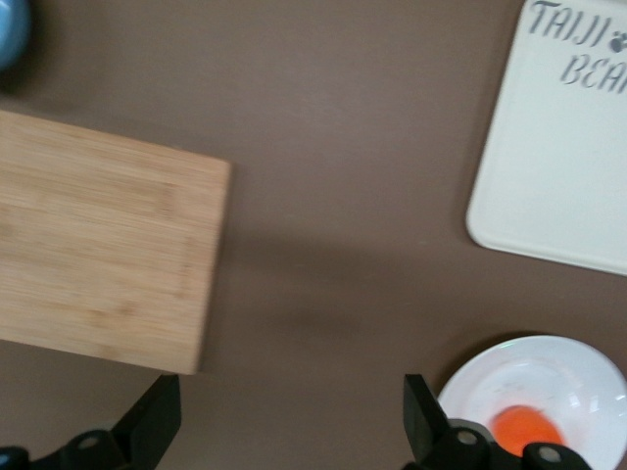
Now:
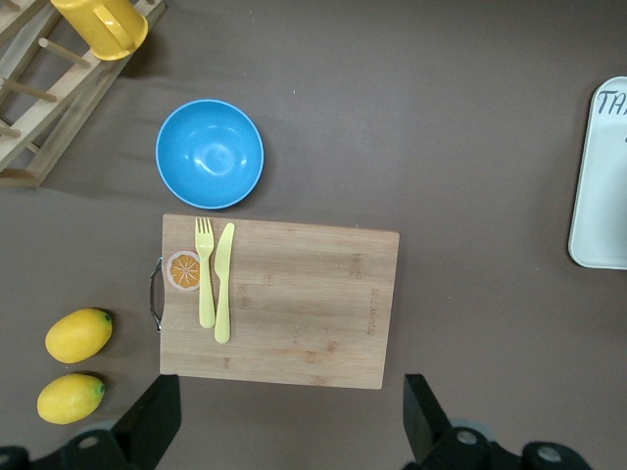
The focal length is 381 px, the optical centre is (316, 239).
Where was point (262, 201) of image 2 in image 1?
[43, 91]
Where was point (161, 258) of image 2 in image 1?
out of view
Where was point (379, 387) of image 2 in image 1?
[189, 372]
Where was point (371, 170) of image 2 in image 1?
[202, 69]
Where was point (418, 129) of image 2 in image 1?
[273, 18]
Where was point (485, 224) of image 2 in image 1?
[356, 169]
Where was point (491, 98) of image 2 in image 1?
out of view
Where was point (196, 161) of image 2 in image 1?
out of view
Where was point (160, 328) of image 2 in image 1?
out of view
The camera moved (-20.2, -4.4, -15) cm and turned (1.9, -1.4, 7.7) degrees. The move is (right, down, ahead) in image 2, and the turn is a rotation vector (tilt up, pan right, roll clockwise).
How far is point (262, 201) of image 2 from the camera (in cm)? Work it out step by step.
Same point in image 1: (43, 91)
Lens distortion: small
With the camera's turn undone = (43, 91) rotated by (-1.9, 1.4, -7.7) degrees = (44, 144)
Disparity in x = 44 - 262 = -218 px
Pixels from centre = 44 - 316 = -272 px
Depth = (focal length * move right - pixels from centre * move ahead) / disparity = (381 * (-20.2) - (-272) * (-15)) / (-218) = (-7696.2 - 4080) / (-218) = -11776.2 / (-218) = 54.0 cm
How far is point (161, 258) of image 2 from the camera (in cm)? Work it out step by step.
Same point in image 1: out of view, so can't triangulate
Depth by eye ≈ 53.5 cm
